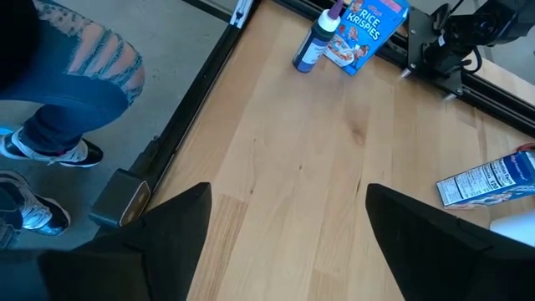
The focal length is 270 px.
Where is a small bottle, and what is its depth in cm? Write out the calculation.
Location: (320, 34)
Opposite edges: (310, 29), (329, 40)
Size in the image = sqrt((329 - 310)^2 + (40 - 29)^2) = 22 px
Physical size ≈ 3.1 cm
Depth = focal length * physical size / size in the image = 270 * 3.1 / 22 = 38.0 cm
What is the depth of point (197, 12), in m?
1.562
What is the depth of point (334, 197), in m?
0.354
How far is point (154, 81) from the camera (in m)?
1.279
